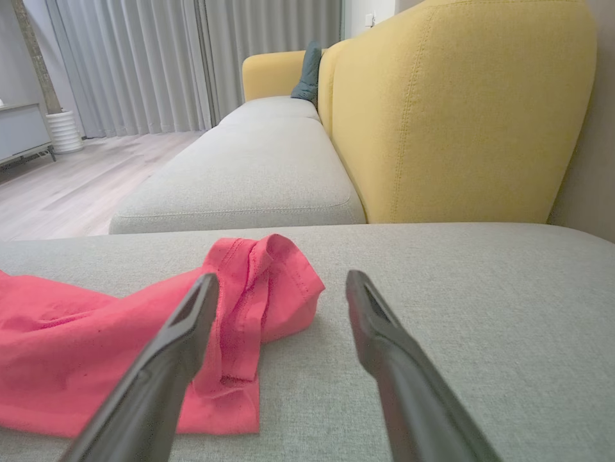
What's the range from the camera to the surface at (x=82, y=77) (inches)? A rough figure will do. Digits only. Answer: 133
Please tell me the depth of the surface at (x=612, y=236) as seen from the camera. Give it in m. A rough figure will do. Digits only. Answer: 0.50
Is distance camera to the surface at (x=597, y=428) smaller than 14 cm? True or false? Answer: false
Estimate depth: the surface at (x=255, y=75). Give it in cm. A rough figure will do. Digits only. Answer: 269
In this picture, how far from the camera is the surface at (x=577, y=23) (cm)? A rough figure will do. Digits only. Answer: 48
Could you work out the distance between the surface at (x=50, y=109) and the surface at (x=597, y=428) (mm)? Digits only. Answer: 4014
